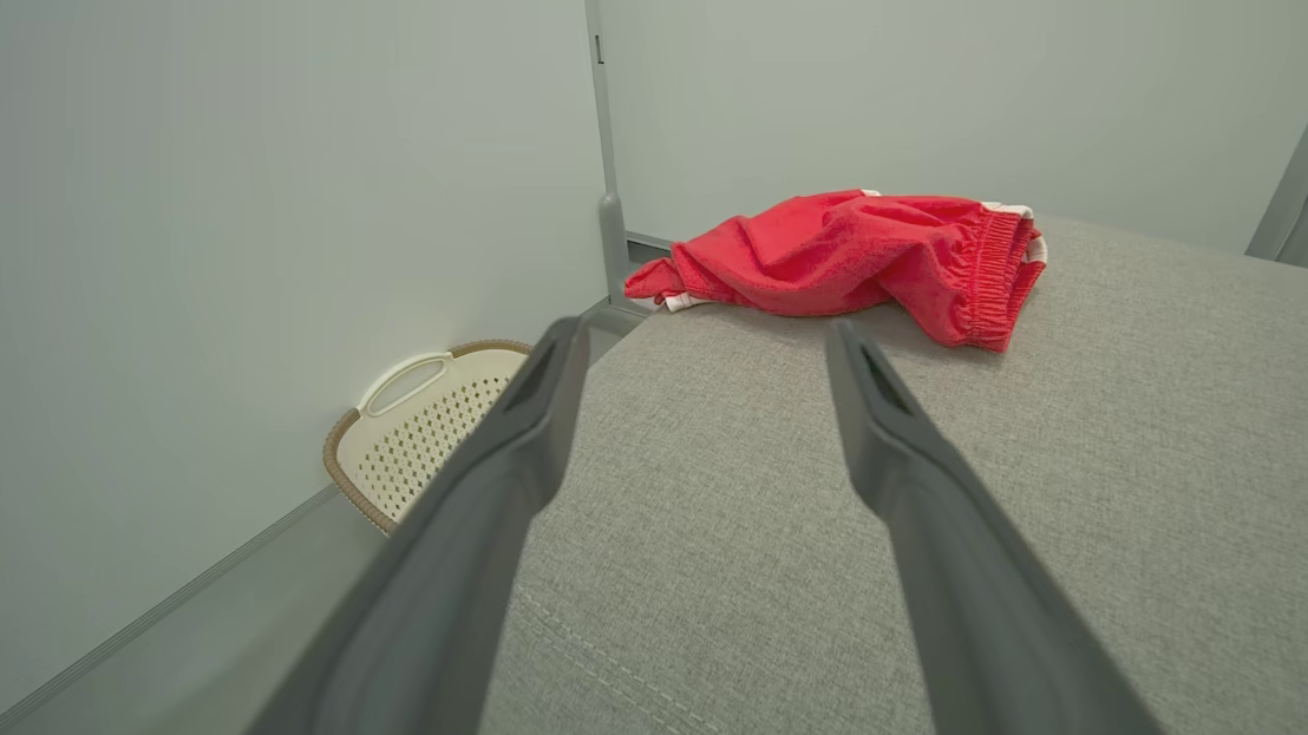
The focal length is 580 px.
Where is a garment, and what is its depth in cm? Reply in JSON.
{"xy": [844, 250], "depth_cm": 30.6}
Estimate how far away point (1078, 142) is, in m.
0.708
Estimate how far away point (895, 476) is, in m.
0.077
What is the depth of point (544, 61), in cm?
68.5
